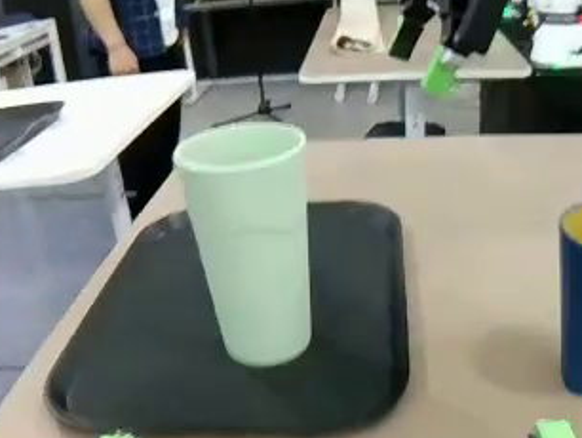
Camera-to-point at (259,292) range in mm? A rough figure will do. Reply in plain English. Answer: Looks like 467 mm.
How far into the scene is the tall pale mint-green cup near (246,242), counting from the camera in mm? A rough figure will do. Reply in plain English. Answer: Roughly 446 mm from the viewpoint.
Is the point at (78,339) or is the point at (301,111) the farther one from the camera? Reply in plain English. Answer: The point at (301,111) sits farther back.
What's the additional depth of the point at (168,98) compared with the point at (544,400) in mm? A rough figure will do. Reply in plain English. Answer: 859 mm behind.
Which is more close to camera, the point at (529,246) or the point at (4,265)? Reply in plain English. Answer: The closer one is the point at (529,246).
